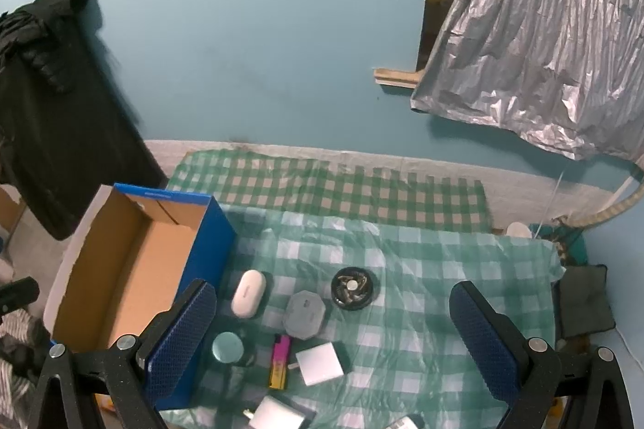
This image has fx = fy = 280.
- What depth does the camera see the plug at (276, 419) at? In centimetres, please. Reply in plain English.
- It's 27.1 cm away.
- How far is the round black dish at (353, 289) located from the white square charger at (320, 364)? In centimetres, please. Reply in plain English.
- I'd say 11.2 cm.
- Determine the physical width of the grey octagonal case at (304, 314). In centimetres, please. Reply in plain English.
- It measures about 5.4 cm.
